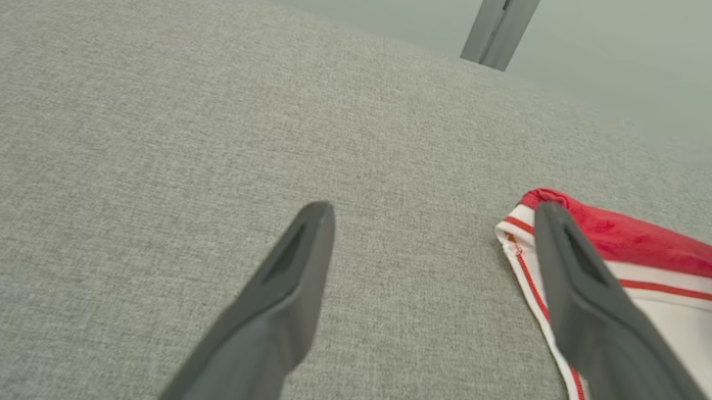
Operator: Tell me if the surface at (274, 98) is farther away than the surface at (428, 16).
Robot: No
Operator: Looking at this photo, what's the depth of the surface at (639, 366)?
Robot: 0.062 m
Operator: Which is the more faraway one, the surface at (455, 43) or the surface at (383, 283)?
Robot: The surface at (455, 43)
